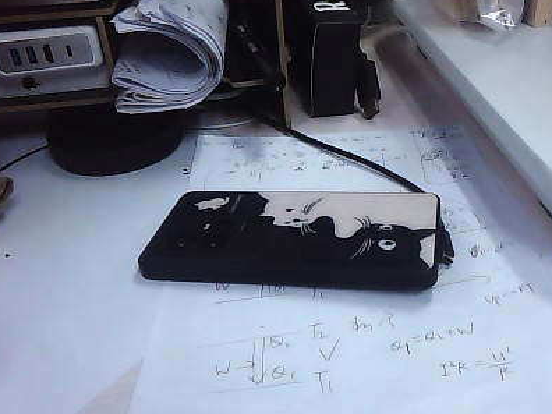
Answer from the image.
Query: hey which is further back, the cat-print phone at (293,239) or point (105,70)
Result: point (105,70)
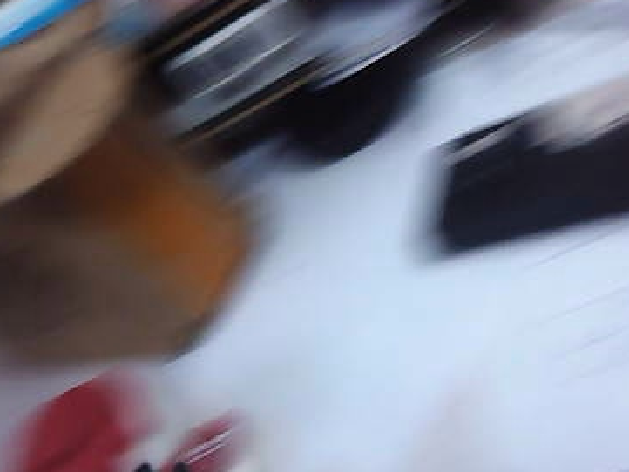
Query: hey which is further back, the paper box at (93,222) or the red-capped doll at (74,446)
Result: paper box
